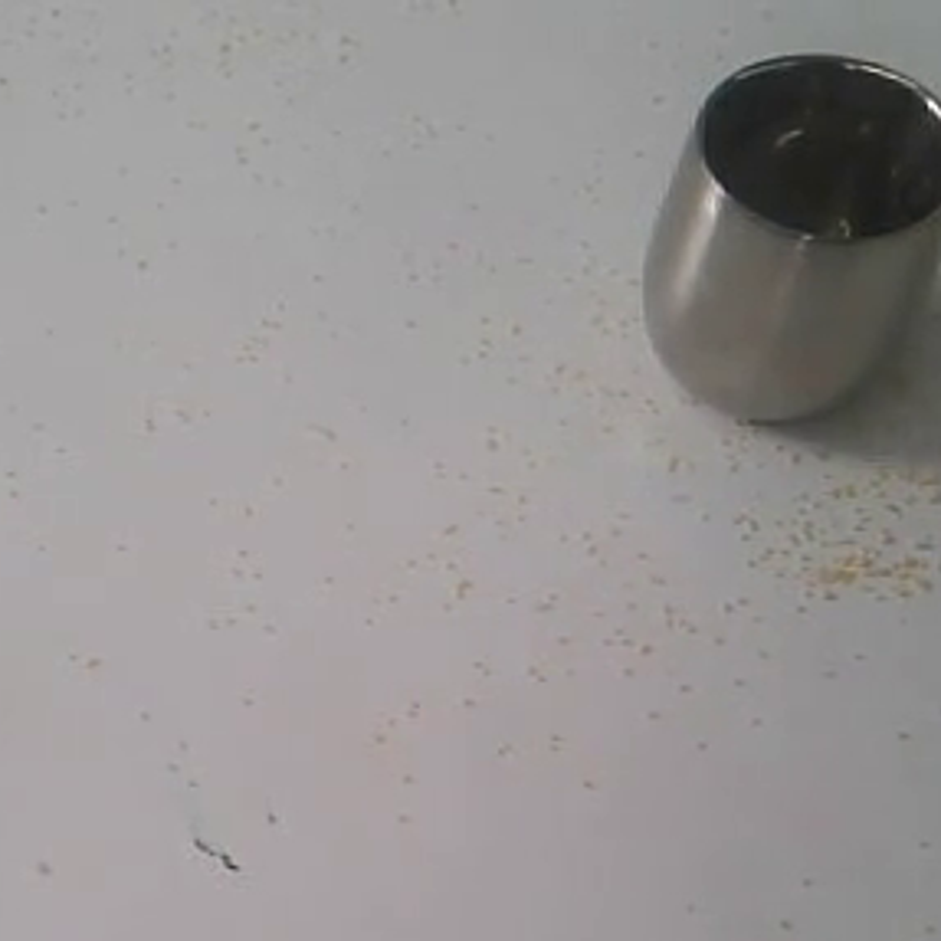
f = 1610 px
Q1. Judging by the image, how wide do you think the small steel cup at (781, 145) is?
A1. Around 6.9 centimeters

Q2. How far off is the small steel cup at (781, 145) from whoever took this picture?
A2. Around 43.8 centimeters

